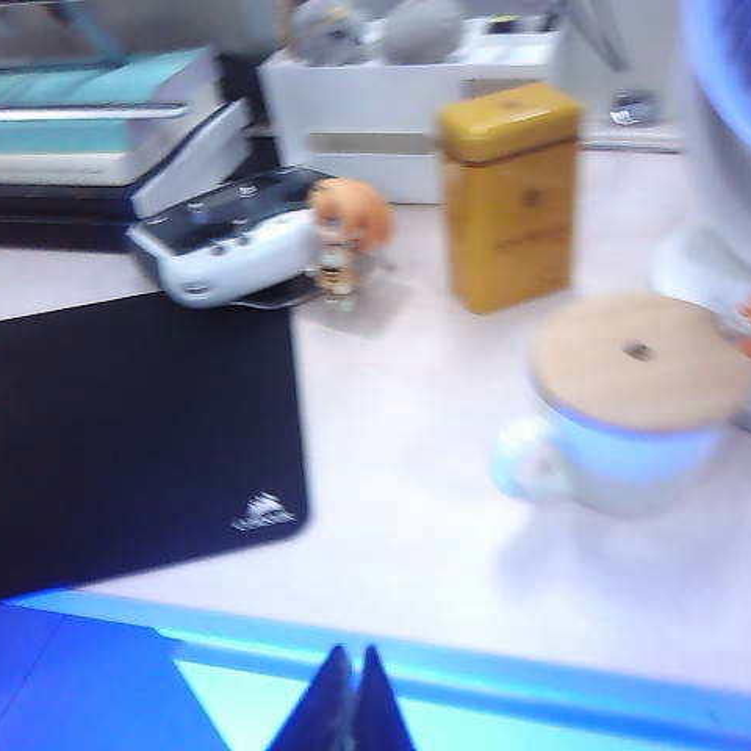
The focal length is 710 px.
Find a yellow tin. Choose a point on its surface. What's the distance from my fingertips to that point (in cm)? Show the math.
Where the fingertips would meet: at (352, 650), depth ≈ 9.6 cm
Yellow tin: at (512, 193), depth ≈ 45.7 cm
Forward = object depth − fingertip depth = 45.7 − 9.6 = 36.1 cm
Right of the fingertips ≈ 6.9 cm
Down from the fingertips ≈ -15.3 cm
Distance = √(forward² + right² + down²) = √(36.1² + 6.9² + (-15.3)²) = 39.8 cm
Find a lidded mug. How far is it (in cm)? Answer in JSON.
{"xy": [631, 406], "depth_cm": 31.3}
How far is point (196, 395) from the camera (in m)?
0.47
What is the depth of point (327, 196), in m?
0.47
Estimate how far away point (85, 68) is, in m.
0.71
